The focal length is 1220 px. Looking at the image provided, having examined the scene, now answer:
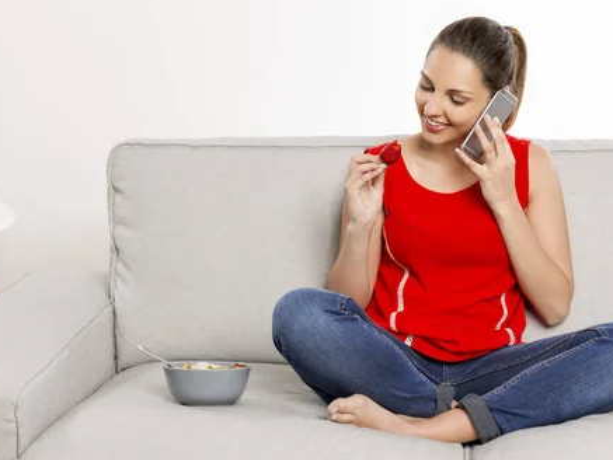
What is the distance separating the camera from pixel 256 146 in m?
2.51

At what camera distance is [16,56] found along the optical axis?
439cm

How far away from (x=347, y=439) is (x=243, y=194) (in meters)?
0.71

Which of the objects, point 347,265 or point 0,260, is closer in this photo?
point 347,265

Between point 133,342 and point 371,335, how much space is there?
0.59 metres

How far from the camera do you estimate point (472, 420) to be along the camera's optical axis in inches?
79.0

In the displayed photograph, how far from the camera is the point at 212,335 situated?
243 cm

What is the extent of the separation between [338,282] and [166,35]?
223 cm

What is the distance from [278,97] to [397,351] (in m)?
2.32

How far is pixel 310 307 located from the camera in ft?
6.84

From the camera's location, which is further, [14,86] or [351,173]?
[14,86]

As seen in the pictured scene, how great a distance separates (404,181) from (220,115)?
205 centimetres

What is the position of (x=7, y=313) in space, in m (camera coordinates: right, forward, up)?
(-0.58, 2.35, -0.16)

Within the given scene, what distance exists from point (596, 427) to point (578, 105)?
2.47 meters

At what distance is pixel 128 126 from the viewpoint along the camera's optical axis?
4341mm

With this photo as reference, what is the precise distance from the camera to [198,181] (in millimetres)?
2488

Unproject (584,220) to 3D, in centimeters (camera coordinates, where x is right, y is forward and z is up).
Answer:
(55, 243, 2)

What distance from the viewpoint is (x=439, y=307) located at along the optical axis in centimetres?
225

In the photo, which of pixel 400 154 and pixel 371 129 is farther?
pixel 371 129

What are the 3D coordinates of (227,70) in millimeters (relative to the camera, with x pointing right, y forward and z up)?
(-278, 4305, 563)

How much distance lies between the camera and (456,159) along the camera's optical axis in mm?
2373
